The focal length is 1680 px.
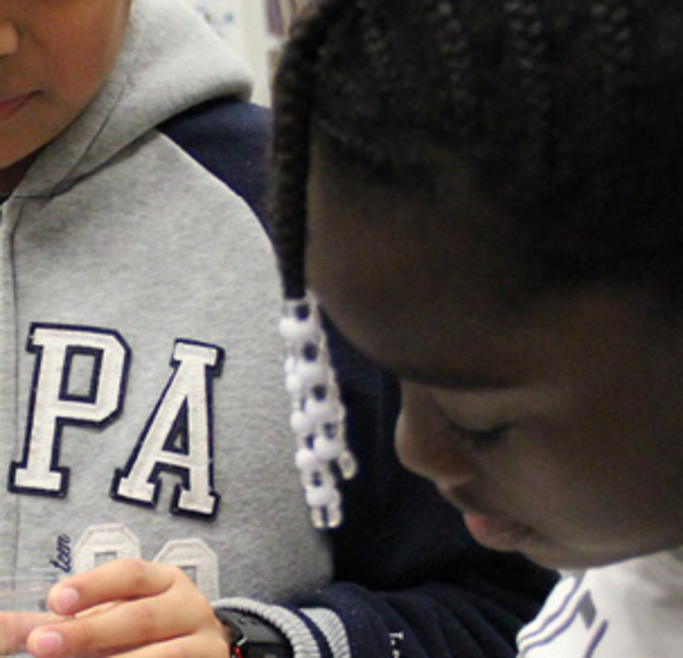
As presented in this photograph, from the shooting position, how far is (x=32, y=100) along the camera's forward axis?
1106mm

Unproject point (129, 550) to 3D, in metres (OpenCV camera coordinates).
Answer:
(-0.14, 0.15, 1.11)

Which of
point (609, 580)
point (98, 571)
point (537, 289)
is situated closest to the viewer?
point (537, 289)

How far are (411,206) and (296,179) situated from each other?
0.23 ft

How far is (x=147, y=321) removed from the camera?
1.14 meters

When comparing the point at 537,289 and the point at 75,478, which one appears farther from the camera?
the point at 75,478

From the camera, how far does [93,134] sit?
1.17 metres

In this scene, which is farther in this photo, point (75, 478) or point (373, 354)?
point (75, 478)

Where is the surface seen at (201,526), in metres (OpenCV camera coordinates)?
(-0.09, 0.13, 1.12)

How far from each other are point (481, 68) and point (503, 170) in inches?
1.4

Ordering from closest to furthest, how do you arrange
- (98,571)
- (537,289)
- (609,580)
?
(537,289) → (609,580) → (98,571)

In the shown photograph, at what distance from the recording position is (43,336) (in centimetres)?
114

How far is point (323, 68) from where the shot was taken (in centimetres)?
65

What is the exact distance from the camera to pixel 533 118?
23.0 inches

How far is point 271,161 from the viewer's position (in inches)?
26.9

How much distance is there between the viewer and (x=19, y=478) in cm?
112

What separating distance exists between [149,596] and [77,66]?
35cm

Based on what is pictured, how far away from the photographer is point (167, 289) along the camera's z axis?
115cm

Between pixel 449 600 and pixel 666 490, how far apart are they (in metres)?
0.56

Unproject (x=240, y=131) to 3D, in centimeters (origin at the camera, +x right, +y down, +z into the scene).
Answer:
(-7, -14, 121)

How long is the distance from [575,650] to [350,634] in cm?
34
